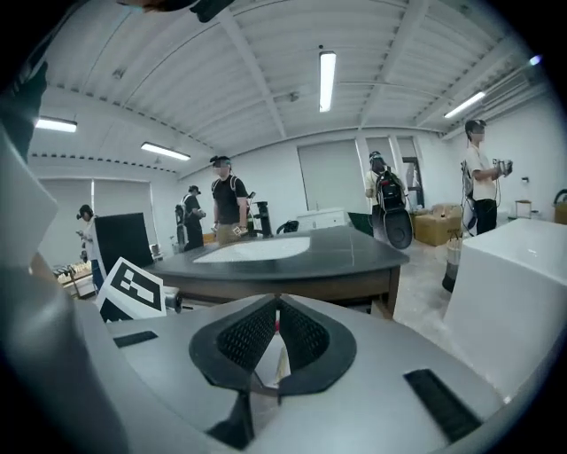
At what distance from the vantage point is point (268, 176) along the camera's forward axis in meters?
3.363

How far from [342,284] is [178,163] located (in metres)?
4.948

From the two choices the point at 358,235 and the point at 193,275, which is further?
the point at 358,235

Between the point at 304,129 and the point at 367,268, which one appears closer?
the point at 367,268

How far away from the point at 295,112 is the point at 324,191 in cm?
195.2

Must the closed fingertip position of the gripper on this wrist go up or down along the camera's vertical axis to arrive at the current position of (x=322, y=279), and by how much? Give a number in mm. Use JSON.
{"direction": "down", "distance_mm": 35}

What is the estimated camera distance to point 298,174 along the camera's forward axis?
3.226 meters

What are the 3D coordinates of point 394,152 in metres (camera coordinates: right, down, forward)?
(3.037, -1.990, 2.663)

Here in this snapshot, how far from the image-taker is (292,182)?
327.5 cm

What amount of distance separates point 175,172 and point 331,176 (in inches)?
197.65

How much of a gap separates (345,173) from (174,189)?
5.314m

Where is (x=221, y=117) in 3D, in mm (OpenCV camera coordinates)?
(-1157, -2121, 2025)

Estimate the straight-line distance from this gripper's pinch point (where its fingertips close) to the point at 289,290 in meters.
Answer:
0.137

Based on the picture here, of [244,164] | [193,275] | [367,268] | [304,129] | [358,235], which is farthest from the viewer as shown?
[244,164]

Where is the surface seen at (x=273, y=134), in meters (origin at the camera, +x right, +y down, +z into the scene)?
(-0.196, -2.364, 2.999)

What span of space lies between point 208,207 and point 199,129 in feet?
7.373

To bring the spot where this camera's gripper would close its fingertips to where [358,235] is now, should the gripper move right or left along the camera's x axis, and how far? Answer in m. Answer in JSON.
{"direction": "right", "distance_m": 0.271}

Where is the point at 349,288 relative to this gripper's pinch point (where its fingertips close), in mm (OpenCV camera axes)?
(125, 53, 98)

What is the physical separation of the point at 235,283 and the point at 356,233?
431 millimetres

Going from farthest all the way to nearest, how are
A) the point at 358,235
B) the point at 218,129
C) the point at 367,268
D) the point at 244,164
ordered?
the point at 244,164, the point at 218,129, the point at 358,235, the point at 367,268

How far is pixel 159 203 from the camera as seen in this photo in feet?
10.664

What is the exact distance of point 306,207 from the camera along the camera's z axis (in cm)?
328.9

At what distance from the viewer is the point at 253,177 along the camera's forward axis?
343.9cm

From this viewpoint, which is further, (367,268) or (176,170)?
(176,170)

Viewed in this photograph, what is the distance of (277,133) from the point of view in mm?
2970

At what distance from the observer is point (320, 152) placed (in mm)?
3163

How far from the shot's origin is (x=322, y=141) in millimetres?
3012
